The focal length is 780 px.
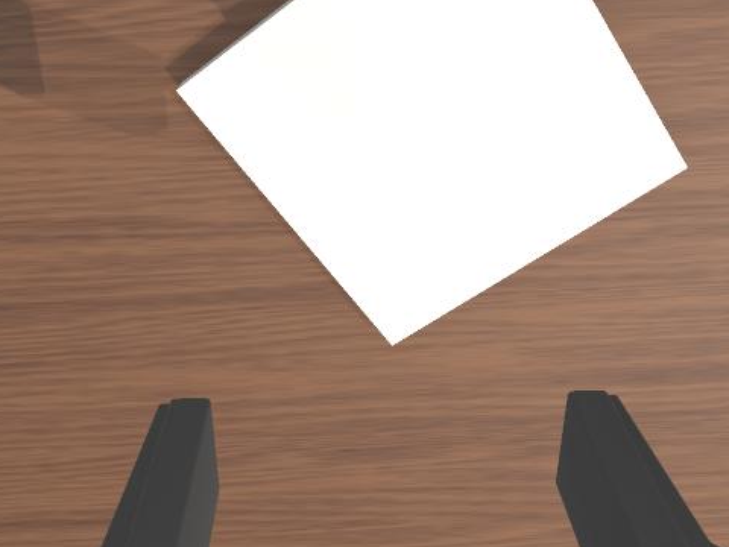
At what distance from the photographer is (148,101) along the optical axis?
0.760 ft

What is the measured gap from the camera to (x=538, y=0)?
212 mm

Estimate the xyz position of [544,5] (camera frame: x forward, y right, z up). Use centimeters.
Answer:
(21.2, 5.0, 7.4)

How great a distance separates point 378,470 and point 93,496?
0.11 m

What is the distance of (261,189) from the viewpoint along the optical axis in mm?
237

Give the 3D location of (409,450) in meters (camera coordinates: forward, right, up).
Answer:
(0.300, 0.017, -0.067)

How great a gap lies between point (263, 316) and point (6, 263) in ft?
0.28

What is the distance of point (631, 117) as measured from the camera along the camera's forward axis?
22.9 centimetres

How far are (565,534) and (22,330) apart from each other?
0.23 m

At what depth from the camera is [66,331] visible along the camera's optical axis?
0.27 meters

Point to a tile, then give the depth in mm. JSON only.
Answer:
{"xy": [438, 105], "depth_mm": 225}

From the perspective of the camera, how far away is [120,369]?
0.28m

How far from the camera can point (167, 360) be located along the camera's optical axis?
27.8 cm

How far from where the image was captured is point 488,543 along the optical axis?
0.33 meters
